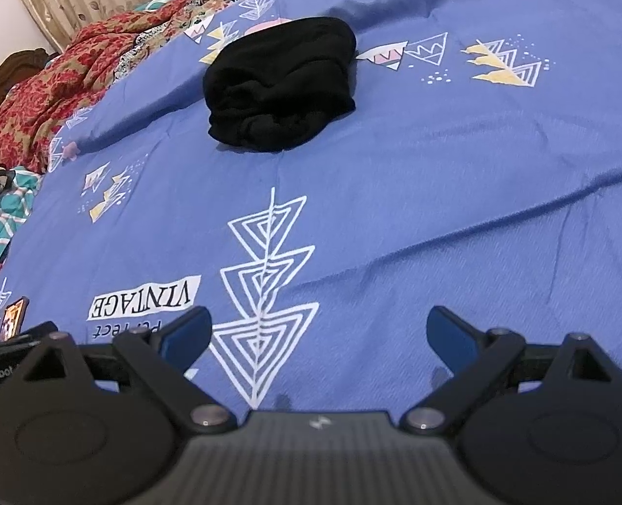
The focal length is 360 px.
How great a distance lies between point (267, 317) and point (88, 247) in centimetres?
34.1

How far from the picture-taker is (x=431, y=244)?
23.7cm

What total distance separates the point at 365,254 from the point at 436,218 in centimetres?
5.8

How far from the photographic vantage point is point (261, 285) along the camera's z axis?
285 mm

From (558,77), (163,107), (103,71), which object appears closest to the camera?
(558,77)

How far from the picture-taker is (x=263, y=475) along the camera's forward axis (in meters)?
0.05

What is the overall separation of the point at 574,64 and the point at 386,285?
0.34 metres

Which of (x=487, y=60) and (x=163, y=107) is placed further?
(x=163, y=107)

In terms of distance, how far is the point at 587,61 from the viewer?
28.3 cm

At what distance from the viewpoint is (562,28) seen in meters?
0.34

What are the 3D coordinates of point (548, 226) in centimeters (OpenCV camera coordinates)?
(15.8, -1.4, 20.4)

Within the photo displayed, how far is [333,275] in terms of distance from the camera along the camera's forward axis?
0.863 ft

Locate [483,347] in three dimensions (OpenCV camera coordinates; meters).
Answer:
(0.046, 0.026, 0.087)

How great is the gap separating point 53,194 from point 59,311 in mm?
451

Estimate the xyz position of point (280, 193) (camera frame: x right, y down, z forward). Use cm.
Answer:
(-2.9, -5.7, 35.0)

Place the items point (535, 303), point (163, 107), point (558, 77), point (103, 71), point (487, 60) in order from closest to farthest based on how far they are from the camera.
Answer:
1. point (535, 303)
2. point (558, 77)
3. point (487, 60)
4. point (163, 107)
5. point (103, 71)

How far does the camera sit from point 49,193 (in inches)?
27.62

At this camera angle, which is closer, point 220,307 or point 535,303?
point 535,303

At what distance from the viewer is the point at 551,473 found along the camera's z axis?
38 millimetres

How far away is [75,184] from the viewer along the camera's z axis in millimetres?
660

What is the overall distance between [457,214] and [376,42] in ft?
1.22

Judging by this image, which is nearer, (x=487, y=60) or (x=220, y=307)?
(x=220, y=307)

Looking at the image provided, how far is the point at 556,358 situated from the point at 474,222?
0.18 metres
